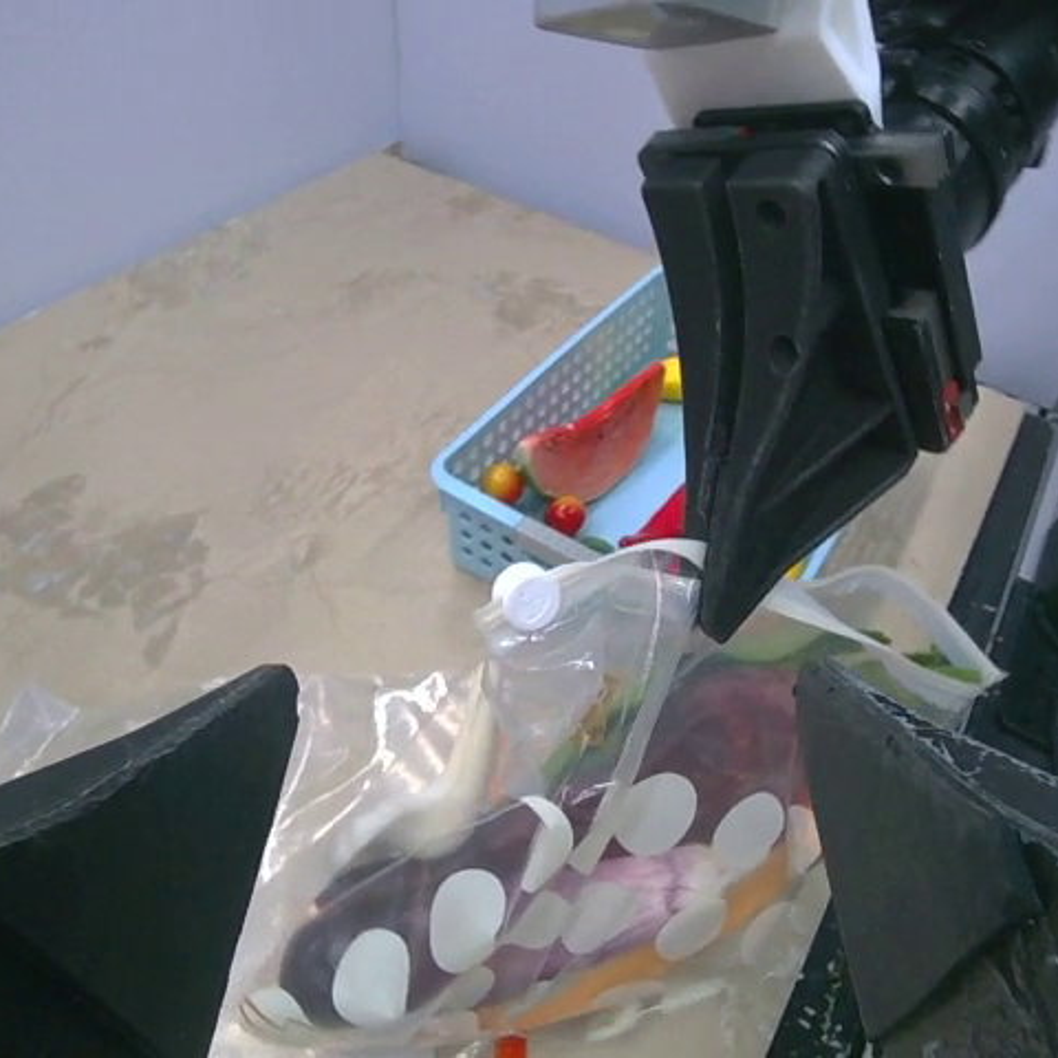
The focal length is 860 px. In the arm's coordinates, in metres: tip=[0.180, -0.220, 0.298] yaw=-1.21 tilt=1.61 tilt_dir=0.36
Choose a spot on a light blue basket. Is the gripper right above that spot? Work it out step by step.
Light blue basket: at (494, 534)
Spot straight below the gripper: (517, 983)
Offset right in the picture ≈ -0.023 m
Offset up in the picture ≈ 0.253 m
Picture right, in the arm's axes = (cos(yaw), sin(yaw)) = (cos(-1.21), sin(-1.21)) = (0.353, -0.936)
Picture up, in the arm's axes = (-sin(yaw), cos(yaw)) = (0.936, 0.353)
Move = offset right × picture right + offset up × picture up = -0.023 × (0.353, -0.936) + 0.253 × (0.936, 0.353) = (0.229, 0.111) m
New position = tip + move = (0.180, -0.220) + (0.229, 0.111) = (0.409, -0.109) m
Distance to move = √(0.229² + 0.111²) = 0.254 m
Lined up (within 0.02 m)? 0.254 ≥ 0.02, so no
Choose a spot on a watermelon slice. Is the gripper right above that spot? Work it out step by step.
Watermelon slice: at (583, 457)
Spot straight below the gripper: (517, 983)
Offset right in the picture ≈ 0.028 m
Offset up in the picture ≈ 0.335 m
Picture right, in the arm's axes = (cos(yaw), sin(yaw)) = (cos(-1.21), sin(-1.21)) = (0.353, -0.936)
Picture up, in the arm's axes = (-sin(yaw), cos(yaw)) = (0.936, 0.353)
Move = offset right × picture right + offset up × picture up = 0.028 × (0.353, -0.936) + 0.335 × (0.936, 0.353) = (0.323, 0.092) m
New position = tip + move = (0.180, -0.220) + (0.323, 0.092) = (0.503, -0.128) m
Distance to move = √(0.323² + 0.092²) = 0.336 m
Lined up (within 0.02 m)? 0.336 ≥ 0.02, so no
